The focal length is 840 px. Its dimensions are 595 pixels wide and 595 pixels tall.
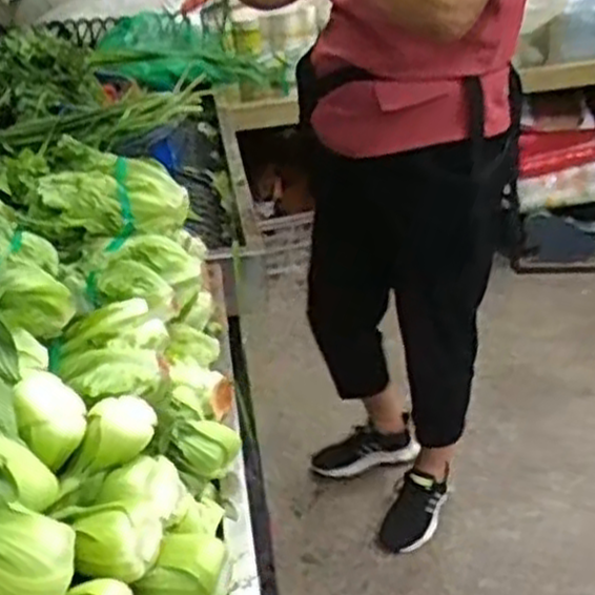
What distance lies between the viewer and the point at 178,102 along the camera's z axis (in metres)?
1.295

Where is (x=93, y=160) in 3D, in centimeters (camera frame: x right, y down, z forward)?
(-25.7, -17.2, 104.9)

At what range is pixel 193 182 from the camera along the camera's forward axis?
5.077ft

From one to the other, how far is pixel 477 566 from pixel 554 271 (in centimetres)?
108.5

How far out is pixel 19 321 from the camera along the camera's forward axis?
763mm

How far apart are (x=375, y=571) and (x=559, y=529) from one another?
1.204ft

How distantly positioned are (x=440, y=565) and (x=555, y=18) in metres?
1.342

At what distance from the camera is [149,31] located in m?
2.050

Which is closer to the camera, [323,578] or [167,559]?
[167,559]

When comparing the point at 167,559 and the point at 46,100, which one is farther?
the point at 46,100

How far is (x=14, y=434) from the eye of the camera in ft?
1.971

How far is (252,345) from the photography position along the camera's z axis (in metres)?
2.013

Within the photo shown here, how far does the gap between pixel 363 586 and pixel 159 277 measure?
95.8 centimetres

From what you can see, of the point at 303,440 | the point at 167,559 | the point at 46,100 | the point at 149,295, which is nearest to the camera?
the point at 167,559

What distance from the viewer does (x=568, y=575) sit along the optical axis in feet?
5.118

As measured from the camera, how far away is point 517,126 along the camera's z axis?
7.591 feet

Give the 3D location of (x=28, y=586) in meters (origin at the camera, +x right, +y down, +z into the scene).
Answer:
(-0.164, 0.177, 0.506)

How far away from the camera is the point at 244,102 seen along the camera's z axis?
89.01 inches

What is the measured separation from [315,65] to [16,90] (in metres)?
0.563

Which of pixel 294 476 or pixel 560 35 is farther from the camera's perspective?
pixel 560 35

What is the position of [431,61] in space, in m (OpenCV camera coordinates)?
(0.189, -0.334, 1.213)

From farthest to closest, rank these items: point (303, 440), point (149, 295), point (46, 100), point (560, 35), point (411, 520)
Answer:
point (560, 35) > point (303, 440) > point (411, 520) > point (46, 100) > point (149, 295)

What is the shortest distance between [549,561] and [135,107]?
110.9 centimetres
